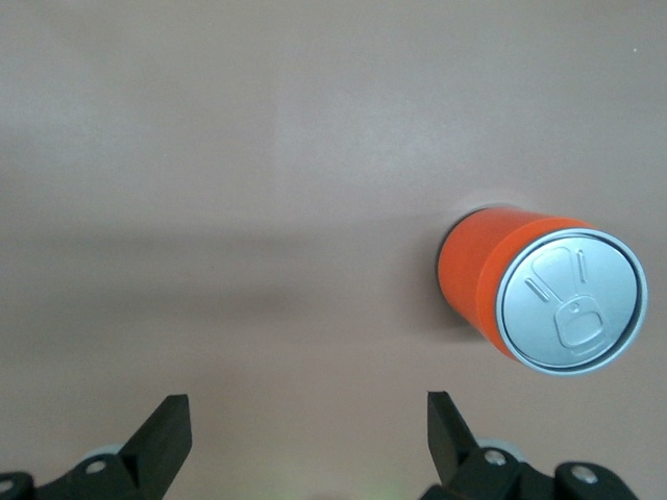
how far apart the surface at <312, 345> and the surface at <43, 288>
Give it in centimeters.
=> 42.6
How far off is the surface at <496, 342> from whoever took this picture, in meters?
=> 0.453
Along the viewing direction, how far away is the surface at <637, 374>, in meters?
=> 0.661
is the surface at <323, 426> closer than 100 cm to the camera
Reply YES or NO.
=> YES
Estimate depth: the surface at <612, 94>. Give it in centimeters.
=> 58.3
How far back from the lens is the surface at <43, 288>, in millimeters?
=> 618
